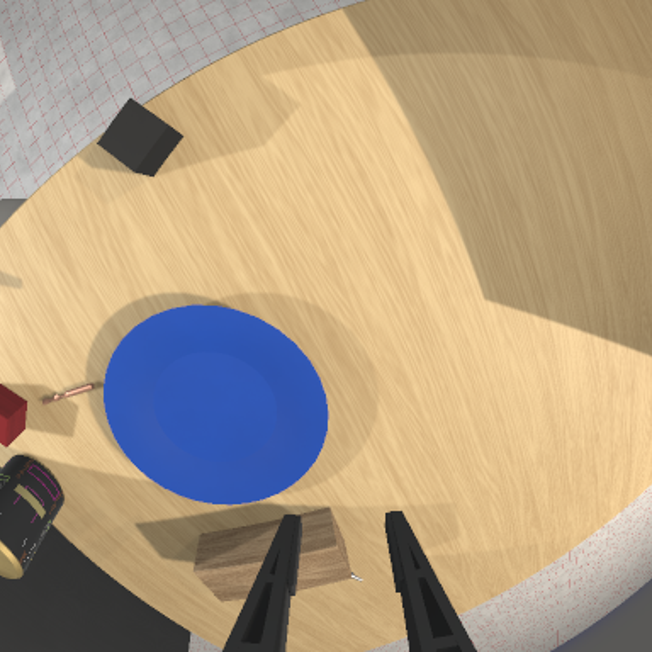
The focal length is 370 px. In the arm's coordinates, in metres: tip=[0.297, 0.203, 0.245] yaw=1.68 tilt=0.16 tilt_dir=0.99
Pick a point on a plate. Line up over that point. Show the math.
Plate: pixel (214, 404)
Spot straight below the gripper: (308, 345)
Offset right in the picture ≈ -0.075 m
Offset up in the picture ≈ -0.041 m
Picture right, in the arm's axes = (cos(yaw), sin(yaw)) = (cos(1.68), sin(1.68)) = (-0.109, 0.994)
Picture up, in the arm's axes = (-sin(yaw), cos(yaw)) = (-0.994, -0.109)
Move = offset right * picture right + offset up * picture up = -0.075 * (-0.109, 0.994) + (-0.041) * (-0.994, -0.109) = (0.049, -0.070) m
New position = tip + move = (0.297, 0.203) + (0.049, -0.070) = (0.346, 0.133) m
Distance to move = sqrt(0.049^2 + (-0.070)^2) = 0.085 m
Lined up already (within 0.02 m)? 0.085 >= 0.02, so no
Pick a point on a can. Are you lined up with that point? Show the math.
Can: pixel (12, 517)
Spot straight below the gripper: (308, 345)
Offset right in the picture ≈ -0.270 m
Offset up in the picture ≈ -0.109 m
Picture right, in the arm's axes = (cos(yaw), sin(yaw)) = (cos(1.68), sin(1.68)) = (-0.109, 0.994)
Picture up, in the arm's axes = (-sin(yaw), cos(yaw)) = (-0.994, -0.109)
Move = offset right * picture right + offset up * picture up = -0.270 * (-0.109, 0.994) + (-0.109) * (-0.994, -0.109) = (0.138, -0.256) m
New position = tip + move = (0.297, 0.203) + (0.138, -0.256) = (0.435, -0.053) m
Distance to move = sqrt(0.138^2 + (-0.256)^2) = 0.291 m
Lined up (within 0.02 m)? 0.291 >= 0.02, so no
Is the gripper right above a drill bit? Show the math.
Drill bit: pixel (70, 393)
Spot straight below the gripper: (308, 345)
Offset right in the picture ≈ -0.202 m
Offset up in the picture ≈ -0.025 m
Picture right, in the arm's axes = (cos(yaw), sin(yaw)) = (cos(1.68), sin(1.68)) = (-0.109, 0.994)
Picture up, in the arm's axes = (-sin(yaw), cos(yaw)) = (-0.994, -0.109)
Move = offset right * picture right + offset up * picture up = -0.202 * (-0.109, 0.994) + (-0.025) * (-0.994, -0.109) = (0.047, -0.198) m
New position = tip + move = (0.297, 0.203) + (0.047, -0.198) = (0.344, 0.005) m
Distance to move = sqrt(0.047^2 + (-0.198)^2) = 0.204 m
Lined up (within 0.02 m)? 0.204 >= 0.02, so no
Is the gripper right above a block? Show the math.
Block: pixel (140, 140)
Spot straight below the gripper: (308, 345)
Offset right in the picture ≈ -0.095 m
Offset up in the picture ≈ 0.148 m
Picture right, in the arm's axes = (cos(yaw), sin(yaw)) = (cos(1.68), sin(1.68)) = (-0.109, 0.994)
Picture up, in the arm's axes = (-sin(yaw), cos(yaw)) = (-0.994, -0.109)
Move = offset right * picture right + offset up * picture up = -0.095 * (-0.109, 0.994) + 0.148 * (-0.994, -0.109) = (-0.137, -0.111) m
New position = tip + move = (0.297, 0.203) + (-0.137, -0.111) = (0.160, 0.092) m
Distance to move = sqrt((-0.137)^2 + (-0.111)^2) = 0.176 m
Lined up (within 0.02 m)? 0.176 >= 0.02, so no
